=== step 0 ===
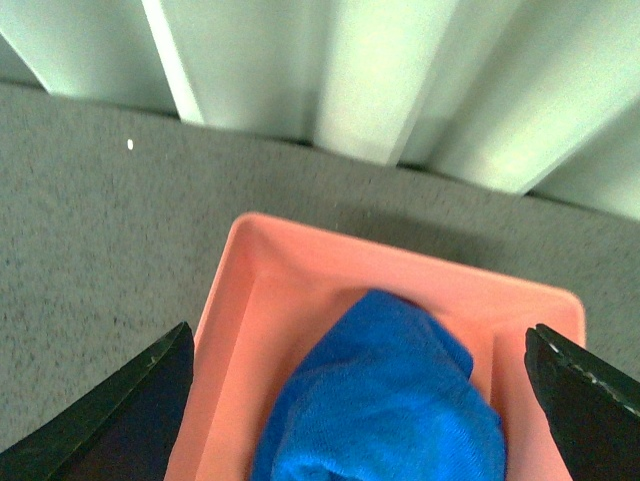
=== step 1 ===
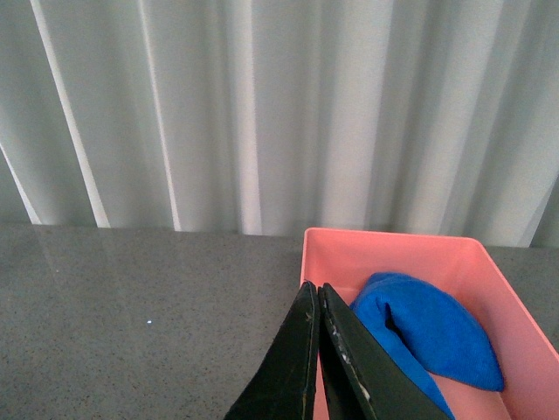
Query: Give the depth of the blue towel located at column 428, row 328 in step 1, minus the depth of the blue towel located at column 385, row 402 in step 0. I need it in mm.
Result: 149 mm
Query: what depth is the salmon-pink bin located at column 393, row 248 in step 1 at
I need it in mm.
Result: ~509 mm
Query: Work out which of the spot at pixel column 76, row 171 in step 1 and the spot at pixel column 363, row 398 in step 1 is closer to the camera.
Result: the spot at pixel column 363, row 398 in step 1
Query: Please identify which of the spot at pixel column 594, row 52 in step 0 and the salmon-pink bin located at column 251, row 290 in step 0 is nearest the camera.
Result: the spot at pixel column 594, row 52 in step 0
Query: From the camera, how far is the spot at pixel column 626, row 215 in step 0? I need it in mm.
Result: ~423 mm
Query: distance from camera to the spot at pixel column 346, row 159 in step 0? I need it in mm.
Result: ~408 mm
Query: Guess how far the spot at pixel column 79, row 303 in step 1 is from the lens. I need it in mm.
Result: ~525 mm
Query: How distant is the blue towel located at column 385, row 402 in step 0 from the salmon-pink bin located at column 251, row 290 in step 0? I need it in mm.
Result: ~153 mm
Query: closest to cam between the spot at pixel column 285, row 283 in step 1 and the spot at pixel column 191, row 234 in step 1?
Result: the spot at pixel column 285, row 283 in step 1
